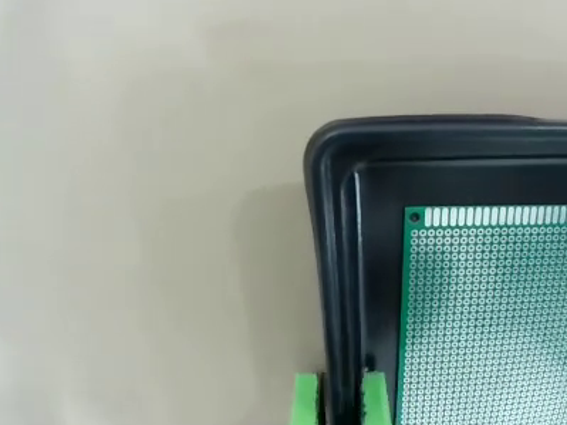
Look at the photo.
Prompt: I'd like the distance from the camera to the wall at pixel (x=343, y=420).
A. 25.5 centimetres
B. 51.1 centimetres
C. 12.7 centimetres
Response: C. 12.7 centimetres

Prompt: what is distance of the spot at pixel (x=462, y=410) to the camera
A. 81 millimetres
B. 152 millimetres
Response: B. 152 millimetres

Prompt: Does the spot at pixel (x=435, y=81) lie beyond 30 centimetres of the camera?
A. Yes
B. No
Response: B. No

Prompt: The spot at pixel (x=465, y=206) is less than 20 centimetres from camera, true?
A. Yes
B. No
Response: A. Yes

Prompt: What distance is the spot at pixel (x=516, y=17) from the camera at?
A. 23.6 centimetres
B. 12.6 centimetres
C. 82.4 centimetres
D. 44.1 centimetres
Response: B. 12.6 centimetres

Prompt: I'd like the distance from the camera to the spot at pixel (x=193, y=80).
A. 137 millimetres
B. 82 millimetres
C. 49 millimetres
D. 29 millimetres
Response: A. 137 millimetres

